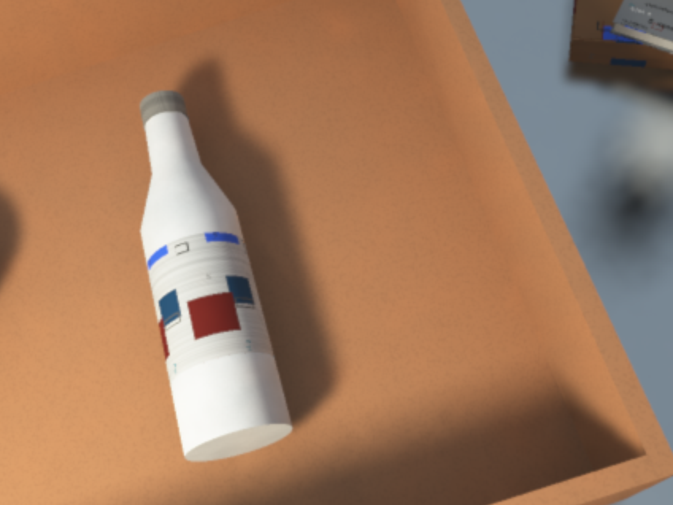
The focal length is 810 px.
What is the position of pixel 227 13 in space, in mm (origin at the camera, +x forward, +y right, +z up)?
(587, -80, 177)

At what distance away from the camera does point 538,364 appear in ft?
1.557

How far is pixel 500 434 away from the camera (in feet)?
1.520

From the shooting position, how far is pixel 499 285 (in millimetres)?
495

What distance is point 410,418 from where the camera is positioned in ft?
1.551

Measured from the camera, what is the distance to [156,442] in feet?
1.597

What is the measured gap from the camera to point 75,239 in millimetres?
544

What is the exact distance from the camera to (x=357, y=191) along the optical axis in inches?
20.85

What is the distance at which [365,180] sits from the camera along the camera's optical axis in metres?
0.532

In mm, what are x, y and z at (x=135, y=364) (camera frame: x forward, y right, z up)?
(506, -124, -69)

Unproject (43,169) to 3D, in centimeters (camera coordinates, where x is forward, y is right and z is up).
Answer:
(56.8, -20.7, 5.9)

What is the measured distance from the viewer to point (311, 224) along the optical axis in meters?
0.525
